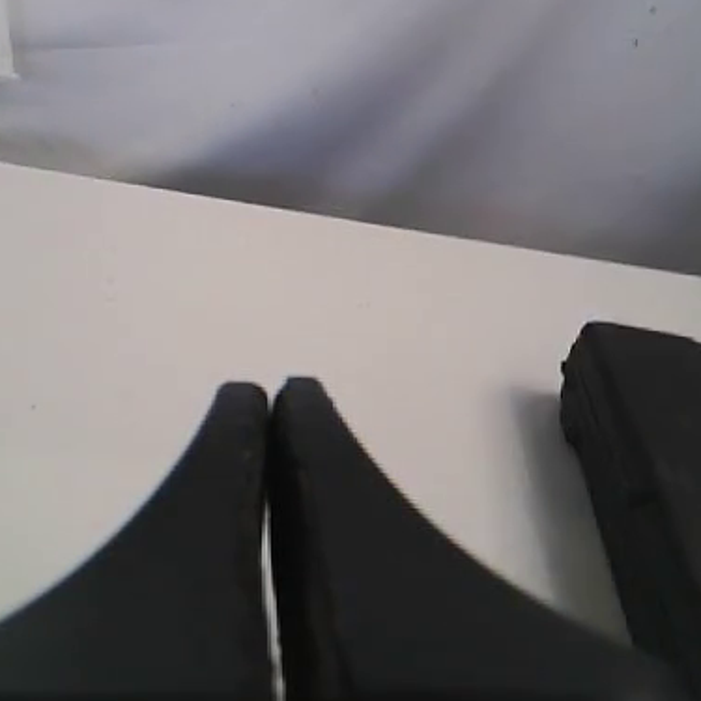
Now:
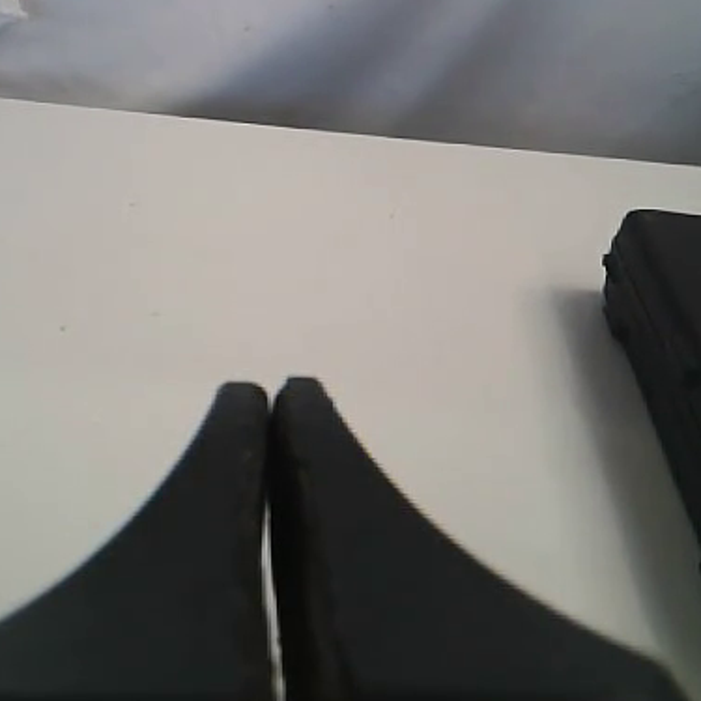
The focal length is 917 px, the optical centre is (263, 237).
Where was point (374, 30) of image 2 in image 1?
[355, 116]
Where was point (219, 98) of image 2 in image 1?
[201, 170]
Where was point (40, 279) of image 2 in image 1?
[15, 353]
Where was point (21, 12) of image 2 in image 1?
[13, 74]
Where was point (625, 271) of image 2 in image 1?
[580, 380]
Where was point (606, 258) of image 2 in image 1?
[564, 365]
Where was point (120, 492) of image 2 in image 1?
hidden
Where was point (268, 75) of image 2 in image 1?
[250, 151]
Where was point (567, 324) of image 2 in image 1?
[524, 425]
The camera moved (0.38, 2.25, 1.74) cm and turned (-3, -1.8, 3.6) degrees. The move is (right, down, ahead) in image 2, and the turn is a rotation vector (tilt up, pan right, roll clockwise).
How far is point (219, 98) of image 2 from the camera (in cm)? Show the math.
Same point in image 1: (201, 170)
Lens distortion: small
With the camera's turn undone = (201, 170) rotated by (3, 1.8, -3.6) degrees = (224, 125)
Shift in y = 125 - 98 = 27 px
Pixels from centre = 125 - 237 = -112 px
Depth = (focal length * move down - pixels from centre * move ahead) / shift = (917 * 2.25 - (-112) * 1.74) / 27 = (2063.25 - (-194.88)) / 27 = 2258.13 / 27 = 83.6 cm
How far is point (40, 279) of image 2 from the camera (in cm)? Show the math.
Same point in image 1: (15, 353)
Lens distortion: small
With the camera's turn undone = (15, 353) rotated by (3, 1.8, -3.6) degrees = (53, 318)
Shift in y = 318 - 279 = 39 px
Pixels from centre = 318 - 237 = 81 px
Depth = (focal length * move down - pixels from centre * move ahead) / shift = (917 * 2.25 - 81 * 1.74) / 39 = (2063.25 - 140.94) / 39 = 1922.31 / 39 = 49.3 cm
